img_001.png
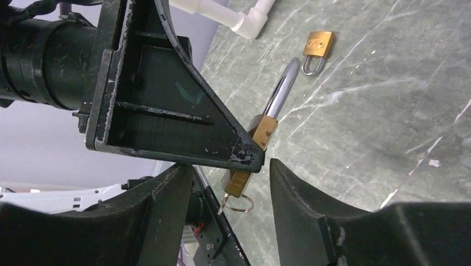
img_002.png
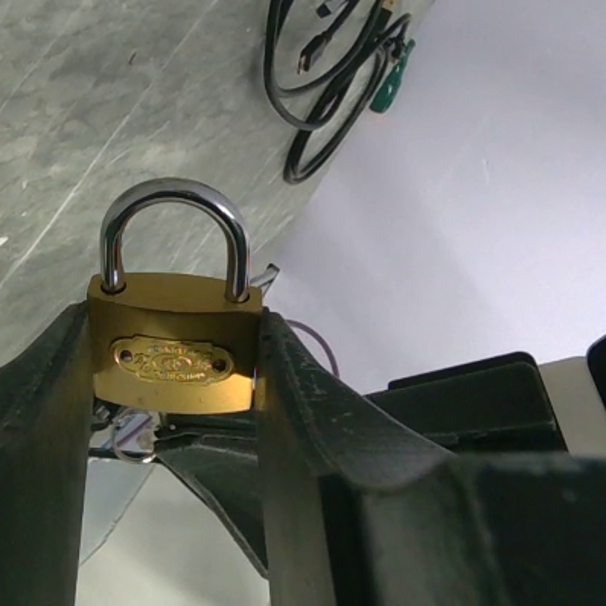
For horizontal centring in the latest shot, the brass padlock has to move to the right.
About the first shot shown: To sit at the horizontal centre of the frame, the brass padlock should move left.
